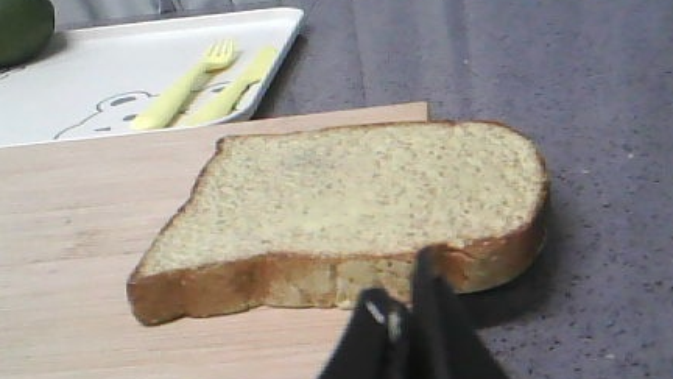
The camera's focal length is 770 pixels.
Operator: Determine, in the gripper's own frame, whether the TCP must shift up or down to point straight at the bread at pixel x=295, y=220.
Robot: Down.
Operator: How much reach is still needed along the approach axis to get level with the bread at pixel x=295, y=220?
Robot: Roughly 5.8 inches.
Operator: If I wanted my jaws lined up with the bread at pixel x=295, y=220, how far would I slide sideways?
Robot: Left by 1.5 inches.
